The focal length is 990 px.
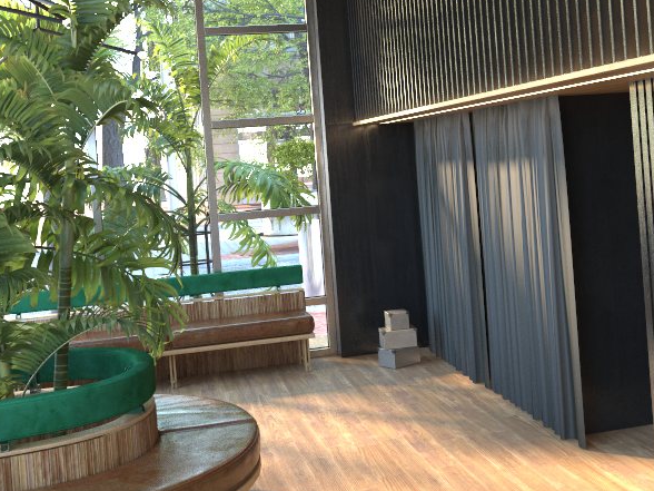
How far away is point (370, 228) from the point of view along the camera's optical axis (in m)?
8.77

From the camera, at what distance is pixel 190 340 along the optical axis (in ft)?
26.6

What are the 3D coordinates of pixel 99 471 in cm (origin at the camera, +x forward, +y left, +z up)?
(452, 99, -98)

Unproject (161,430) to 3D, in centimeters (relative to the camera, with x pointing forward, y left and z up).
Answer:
(510, 81, -91)

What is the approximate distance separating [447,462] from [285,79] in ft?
13.9

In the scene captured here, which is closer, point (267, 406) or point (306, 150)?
point (267, 406)

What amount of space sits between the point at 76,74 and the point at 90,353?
1.48m

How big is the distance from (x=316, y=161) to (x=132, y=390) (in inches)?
175

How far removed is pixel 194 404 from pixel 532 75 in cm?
255

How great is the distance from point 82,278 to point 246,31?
364 cm

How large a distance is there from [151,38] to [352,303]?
2.89 metres

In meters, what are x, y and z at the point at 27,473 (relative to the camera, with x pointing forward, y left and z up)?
(4.37, 1.25, -0.95)

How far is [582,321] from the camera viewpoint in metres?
5.87

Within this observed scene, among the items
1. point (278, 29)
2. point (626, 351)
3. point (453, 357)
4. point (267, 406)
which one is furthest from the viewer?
point (278, 29)

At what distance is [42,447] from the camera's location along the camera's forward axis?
4.38 m

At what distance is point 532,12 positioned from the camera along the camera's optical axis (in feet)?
15.0

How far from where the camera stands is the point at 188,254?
873cm

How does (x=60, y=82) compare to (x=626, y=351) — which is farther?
(x=626, y=351)

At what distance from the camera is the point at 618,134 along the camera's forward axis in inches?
229

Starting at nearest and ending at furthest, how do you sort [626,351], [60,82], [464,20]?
[60,82]
[464,20]
[626,351]

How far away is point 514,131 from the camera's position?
6.15m

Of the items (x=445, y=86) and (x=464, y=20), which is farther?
(x=445, y=86)

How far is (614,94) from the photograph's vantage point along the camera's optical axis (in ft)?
19.1
